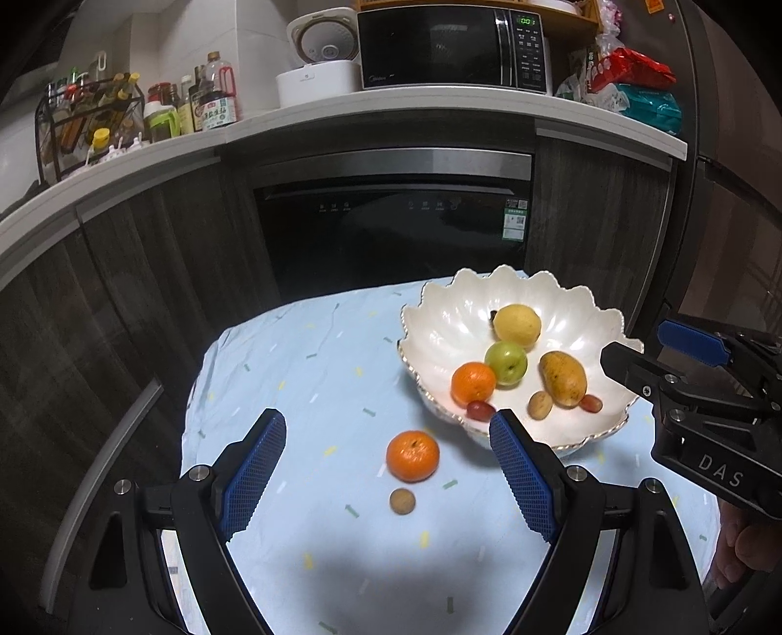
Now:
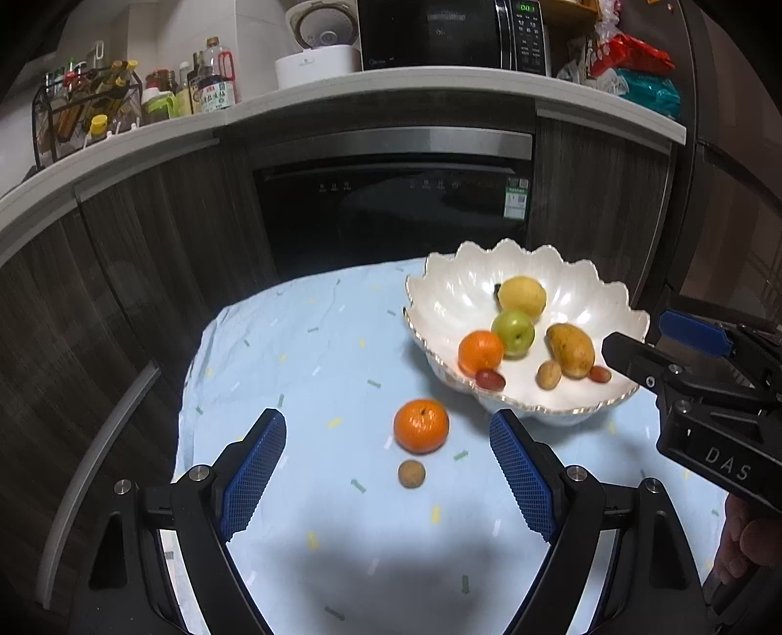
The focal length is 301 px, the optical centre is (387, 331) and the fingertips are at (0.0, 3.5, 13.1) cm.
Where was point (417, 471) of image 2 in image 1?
[408, 499]
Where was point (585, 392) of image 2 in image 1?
[575, 422]
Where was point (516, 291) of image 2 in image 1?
[511, 320]
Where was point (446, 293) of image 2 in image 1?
[442, 321]
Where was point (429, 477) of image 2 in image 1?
[419, 505]
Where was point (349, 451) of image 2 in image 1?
[343, 478]
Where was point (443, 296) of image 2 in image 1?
[439, 325]
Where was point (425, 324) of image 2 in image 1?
[420, 355]
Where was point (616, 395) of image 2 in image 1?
[605, 428]
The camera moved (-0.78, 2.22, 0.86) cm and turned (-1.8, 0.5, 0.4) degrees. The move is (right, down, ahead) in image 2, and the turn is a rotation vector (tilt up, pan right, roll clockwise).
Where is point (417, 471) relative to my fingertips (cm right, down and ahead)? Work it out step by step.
Same point in image 1: (408, 499)
Lens distortion: too large to triangulate
Depth ≈ 21.4 cm
Right of the camera ≈ 2.3 cm
Down from the camera ≈ 10.8 cm
Offset = (right, down, depth) − fingertips = (2.3, 10.8, 21.4) − (0.0, 3.5, 13.1) = (2.3, 7.3, 8.3) cm
Between the fingers? no
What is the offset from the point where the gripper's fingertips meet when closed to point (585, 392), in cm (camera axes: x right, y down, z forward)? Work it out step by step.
Same point in image 1: (575, 422)
Lens distortion: too large to triangulate
Depth ≈ 25.4 cm
Right of the camera ≈ 20.1 cm
Down from the camera ≈ 6.2 cm
Offset = (right, down, depth) − fingertips = (20.1, 6.2, 25.4) − (0.0, 3.5, 13.1) = (20.1, 2.7, 12.3) cm
Between the fingers? no
